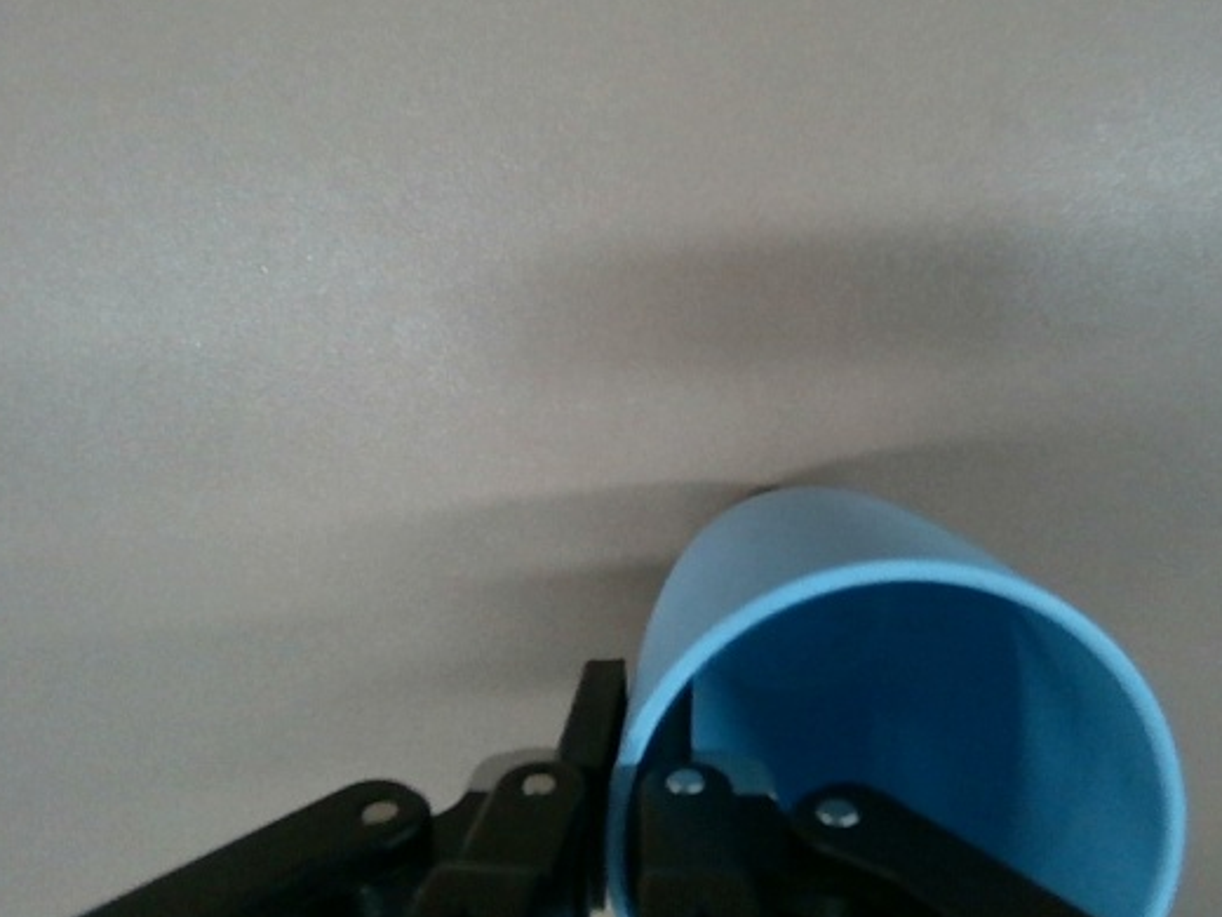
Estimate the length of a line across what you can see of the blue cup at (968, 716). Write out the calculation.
Physical size ≈ 7.3 cm
Endpoints: (627, 718), (1161, 716)
Size in the image = √((1161 - 627)² + (718 - 716)²) = 534 px
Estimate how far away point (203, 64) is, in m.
0.196
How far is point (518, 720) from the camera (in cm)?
22.1
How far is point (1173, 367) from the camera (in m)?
0.221
